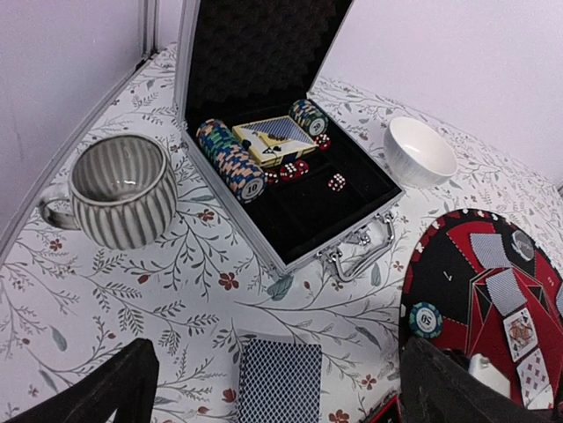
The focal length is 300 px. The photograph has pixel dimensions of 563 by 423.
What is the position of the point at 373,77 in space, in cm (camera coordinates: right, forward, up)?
(19.1, 54.9, 26.2)

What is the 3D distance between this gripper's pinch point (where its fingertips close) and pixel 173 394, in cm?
16.6

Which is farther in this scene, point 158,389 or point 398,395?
point 398,395

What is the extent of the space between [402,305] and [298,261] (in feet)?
0.436

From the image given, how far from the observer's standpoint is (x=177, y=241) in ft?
0.921

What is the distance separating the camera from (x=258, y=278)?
280 millimetres

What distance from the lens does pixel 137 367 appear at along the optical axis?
7.9 cm

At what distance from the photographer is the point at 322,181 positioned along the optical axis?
1.202 feet

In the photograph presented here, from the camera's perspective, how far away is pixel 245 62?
31.8cm

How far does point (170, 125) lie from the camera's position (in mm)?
373

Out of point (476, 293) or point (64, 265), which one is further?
point (476, 293)

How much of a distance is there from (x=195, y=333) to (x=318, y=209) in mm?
188

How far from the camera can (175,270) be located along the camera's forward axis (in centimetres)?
26.3

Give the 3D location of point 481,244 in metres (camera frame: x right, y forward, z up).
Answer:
(0.307, 0.382, -0.056)

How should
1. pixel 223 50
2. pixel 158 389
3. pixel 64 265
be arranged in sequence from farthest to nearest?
pixel 223 50 > pixel 64 265 > pixel 158 389

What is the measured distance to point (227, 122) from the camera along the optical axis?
350mm

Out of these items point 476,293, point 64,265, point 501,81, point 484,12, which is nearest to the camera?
point 64,265

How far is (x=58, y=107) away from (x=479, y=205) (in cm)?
68.6

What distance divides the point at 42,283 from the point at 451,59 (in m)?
0.724

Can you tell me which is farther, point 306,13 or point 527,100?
point 527,100

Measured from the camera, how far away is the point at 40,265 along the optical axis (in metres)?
0.223

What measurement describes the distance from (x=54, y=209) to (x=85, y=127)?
0.228 m

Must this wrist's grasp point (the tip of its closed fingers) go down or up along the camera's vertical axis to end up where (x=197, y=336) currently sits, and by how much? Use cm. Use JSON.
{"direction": "down", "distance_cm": 5.7}

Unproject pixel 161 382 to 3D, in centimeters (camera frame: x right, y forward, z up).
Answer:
(-9.5, 20.2, -14.1)

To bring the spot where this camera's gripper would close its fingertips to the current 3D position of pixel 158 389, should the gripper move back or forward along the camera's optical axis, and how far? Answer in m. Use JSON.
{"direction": "forward", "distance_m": 0.104}

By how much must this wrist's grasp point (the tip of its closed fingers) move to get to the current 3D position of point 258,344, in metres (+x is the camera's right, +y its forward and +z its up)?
(-0.017, 0.133, -0.059)

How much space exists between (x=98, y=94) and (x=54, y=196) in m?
0.308
